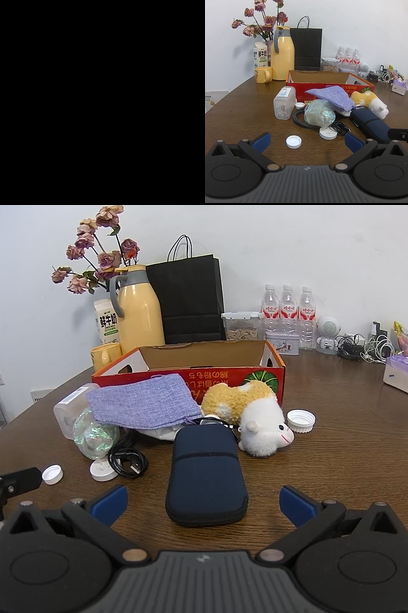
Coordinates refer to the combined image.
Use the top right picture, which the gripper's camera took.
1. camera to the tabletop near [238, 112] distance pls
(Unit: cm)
Around 31.8 cm
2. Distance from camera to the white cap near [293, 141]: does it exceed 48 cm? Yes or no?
No
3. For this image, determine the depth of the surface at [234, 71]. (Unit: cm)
Around 84.2 cm
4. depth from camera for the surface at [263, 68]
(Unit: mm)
Around 618 mm
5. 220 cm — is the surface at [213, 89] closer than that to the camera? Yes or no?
Yes
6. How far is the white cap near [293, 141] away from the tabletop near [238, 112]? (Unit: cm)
Around 21.7 cm
